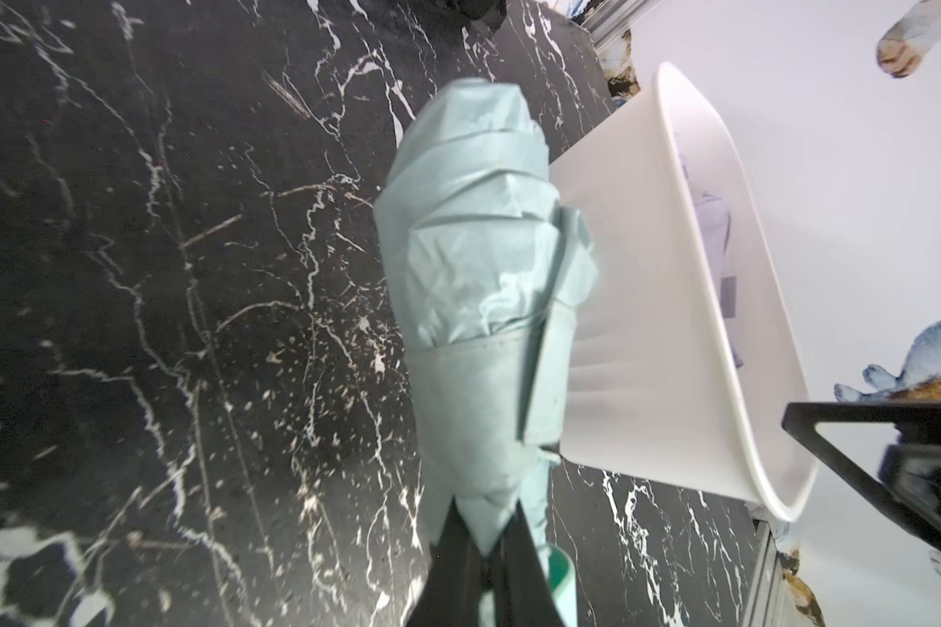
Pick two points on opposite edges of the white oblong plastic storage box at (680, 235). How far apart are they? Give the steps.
True span ≈ 22.1 cm
Opposite edges: (674, 68), (690, 487)
Span in the image = √((690 - 674)² + (487 - 68)²) = 419 px
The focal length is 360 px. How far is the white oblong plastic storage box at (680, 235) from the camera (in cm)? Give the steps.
Distance = focal length · true span / span in the image = 360 · 22.1 / 419 = 19.0 cm
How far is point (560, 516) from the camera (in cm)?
26.1
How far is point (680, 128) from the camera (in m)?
0.256
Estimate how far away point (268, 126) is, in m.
0.187
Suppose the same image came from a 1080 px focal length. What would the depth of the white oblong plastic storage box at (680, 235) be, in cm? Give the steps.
Distance = focal length · true span / span in the image = 1080 · 22.1 / 419 = 57.0 cm
